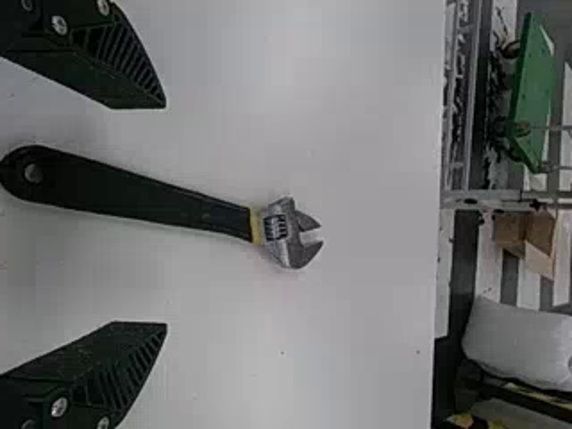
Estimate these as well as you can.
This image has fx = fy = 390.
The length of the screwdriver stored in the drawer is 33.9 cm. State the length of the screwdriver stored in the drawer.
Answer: The screwdriver stored in the drawer is 33.9 cm long.
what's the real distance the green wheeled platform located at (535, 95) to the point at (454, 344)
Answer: 1.56 meters
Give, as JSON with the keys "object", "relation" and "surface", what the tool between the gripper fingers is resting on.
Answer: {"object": "adjustable wrench", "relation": "on", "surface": "white table"}
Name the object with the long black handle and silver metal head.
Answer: an adjustable wrench
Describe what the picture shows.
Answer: An adjustable wrench with a black handle lies on a white surface between two black gripper fingers, with a green wheeled platform and a cardboard box in the background.
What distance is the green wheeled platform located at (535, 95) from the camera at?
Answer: 2.27 meters
